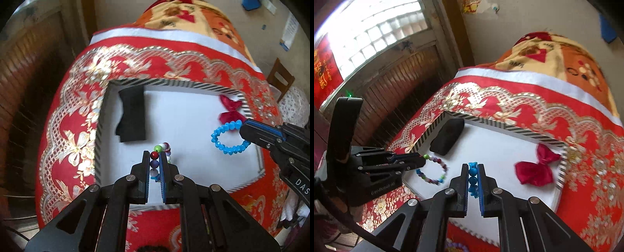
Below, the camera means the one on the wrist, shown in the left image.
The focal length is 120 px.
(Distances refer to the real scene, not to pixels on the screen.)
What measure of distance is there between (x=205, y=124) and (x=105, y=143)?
0.19 m

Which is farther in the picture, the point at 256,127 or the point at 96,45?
the point at 96,45

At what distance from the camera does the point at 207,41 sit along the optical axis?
11.32 inches

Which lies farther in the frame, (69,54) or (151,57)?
(69,54)

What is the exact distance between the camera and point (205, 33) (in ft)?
0.94

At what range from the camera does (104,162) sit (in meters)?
0.17

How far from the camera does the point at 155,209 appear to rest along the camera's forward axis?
133 millimetres

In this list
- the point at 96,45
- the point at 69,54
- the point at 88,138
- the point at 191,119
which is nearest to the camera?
the point at 88,138

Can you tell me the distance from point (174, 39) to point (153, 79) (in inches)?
7.57

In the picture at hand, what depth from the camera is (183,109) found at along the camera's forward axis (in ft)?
0.79

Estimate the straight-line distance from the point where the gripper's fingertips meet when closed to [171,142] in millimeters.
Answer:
86

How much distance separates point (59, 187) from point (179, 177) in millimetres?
223

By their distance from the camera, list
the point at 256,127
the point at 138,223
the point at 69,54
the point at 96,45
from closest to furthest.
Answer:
1. the point at 256,127
2. the point at 138,223
3. the point at 96,45
4. the point at 69,54

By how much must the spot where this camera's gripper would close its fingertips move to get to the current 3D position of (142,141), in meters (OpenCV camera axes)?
(-0.019, -0.010, 0.074)

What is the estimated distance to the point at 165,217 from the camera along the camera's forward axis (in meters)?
0.16

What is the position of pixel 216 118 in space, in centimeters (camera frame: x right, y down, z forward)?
(14.1, -2.0, 24.2)

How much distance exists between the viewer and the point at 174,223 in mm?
152

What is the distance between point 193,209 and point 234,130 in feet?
0.83

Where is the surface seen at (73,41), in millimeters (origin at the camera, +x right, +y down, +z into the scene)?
(-372, -398, 358)

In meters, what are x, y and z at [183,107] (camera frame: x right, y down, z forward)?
(0.063, -0.040, 0.242)

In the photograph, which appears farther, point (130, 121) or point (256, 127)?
point (130, 121)

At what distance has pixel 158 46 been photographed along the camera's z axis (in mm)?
281

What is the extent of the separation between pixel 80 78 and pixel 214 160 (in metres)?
0.37

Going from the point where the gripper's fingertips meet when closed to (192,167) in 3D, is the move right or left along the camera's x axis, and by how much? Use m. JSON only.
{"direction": "right", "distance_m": 0.069}

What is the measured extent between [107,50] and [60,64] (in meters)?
0.27

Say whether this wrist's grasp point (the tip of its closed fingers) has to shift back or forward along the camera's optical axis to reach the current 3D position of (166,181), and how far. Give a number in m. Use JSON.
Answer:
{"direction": "back", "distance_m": 0.053}

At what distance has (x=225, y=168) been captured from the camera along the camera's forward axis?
198mm
